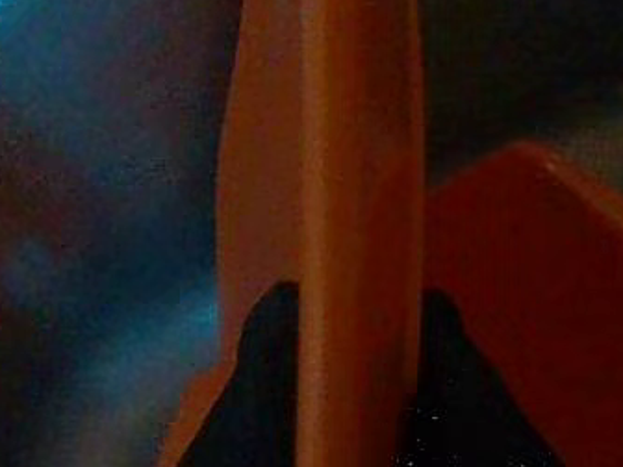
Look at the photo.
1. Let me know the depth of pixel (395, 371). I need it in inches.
2.9 inches.
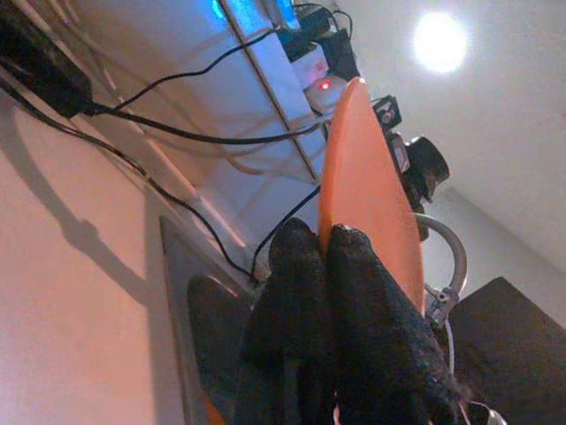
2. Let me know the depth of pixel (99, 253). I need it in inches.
11.0 inches.
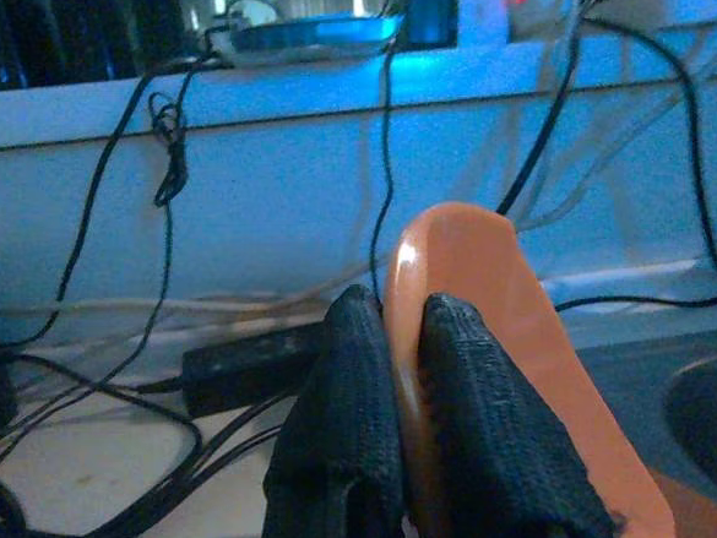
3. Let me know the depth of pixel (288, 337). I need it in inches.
15.8 inches.
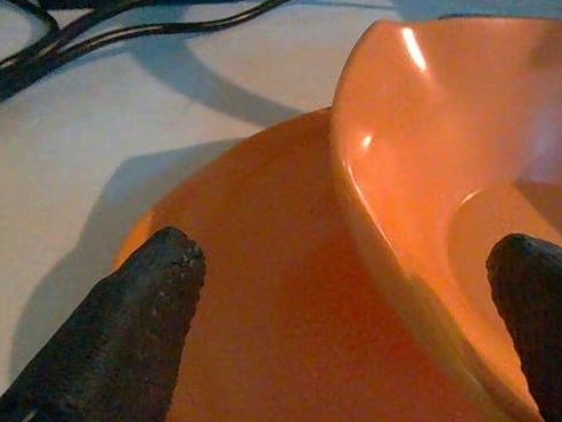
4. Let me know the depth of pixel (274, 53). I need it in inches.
11.4 inches.
